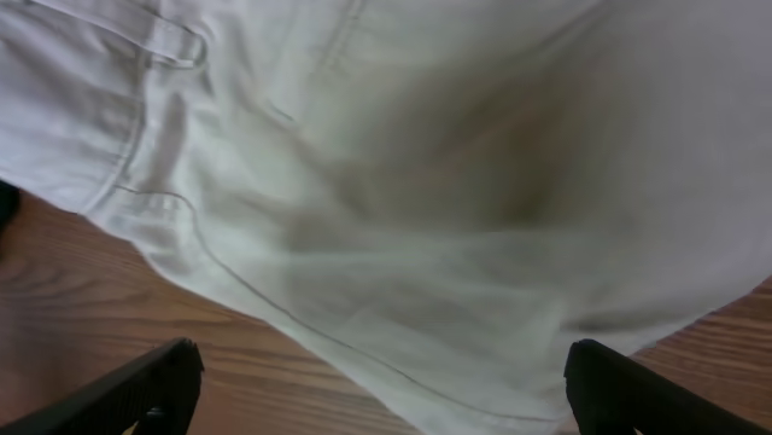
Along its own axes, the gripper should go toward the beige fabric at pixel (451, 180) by 3.3 centimeters right and 0.8 centimeters up.
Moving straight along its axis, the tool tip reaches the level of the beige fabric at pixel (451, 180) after 10.7 centimeters.
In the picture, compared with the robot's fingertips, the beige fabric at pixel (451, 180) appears higher.
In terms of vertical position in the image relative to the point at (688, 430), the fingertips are further up.
